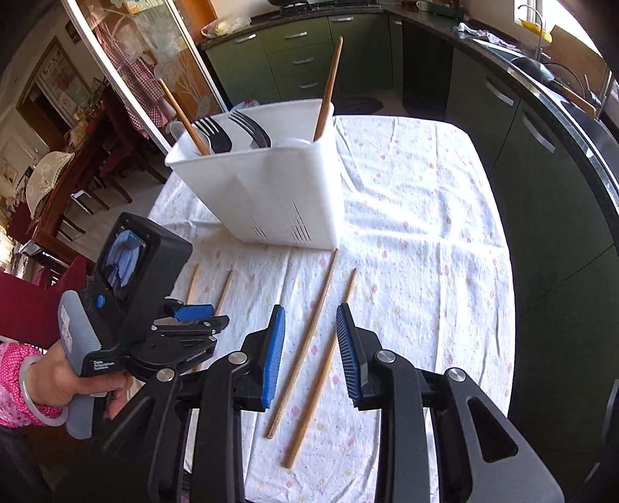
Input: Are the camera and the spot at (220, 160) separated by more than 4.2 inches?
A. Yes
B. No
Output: A.
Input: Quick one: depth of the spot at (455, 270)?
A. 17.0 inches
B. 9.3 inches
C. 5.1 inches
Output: B.
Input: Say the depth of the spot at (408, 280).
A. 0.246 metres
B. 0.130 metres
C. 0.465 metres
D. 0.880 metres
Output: A.
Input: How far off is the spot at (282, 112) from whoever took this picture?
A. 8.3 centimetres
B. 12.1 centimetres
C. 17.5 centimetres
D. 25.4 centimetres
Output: C.
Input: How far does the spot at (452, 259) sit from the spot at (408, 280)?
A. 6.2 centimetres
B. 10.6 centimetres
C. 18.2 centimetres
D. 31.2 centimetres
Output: A.
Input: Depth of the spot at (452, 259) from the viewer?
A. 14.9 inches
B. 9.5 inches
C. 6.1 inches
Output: B.
